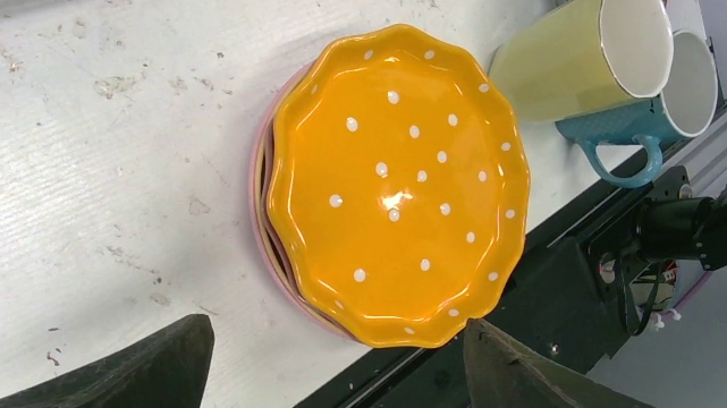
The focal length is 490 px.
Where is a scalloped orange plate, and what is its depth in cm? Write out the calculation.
Location: (397, 196)
Edges: (381, 345), (415, 29)
Size in the image = √((415 - 381)² + (345 - 29)²) = 318 px
Physical size ≈ 19.3 cm
Depth = focal length × physical size / size in the image = 490 × 19.3 / 318 = 29.7 cm
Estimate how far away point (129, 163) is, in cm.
27.8
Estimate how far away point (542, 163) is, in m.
0.447
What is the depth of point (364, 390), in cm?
36.4
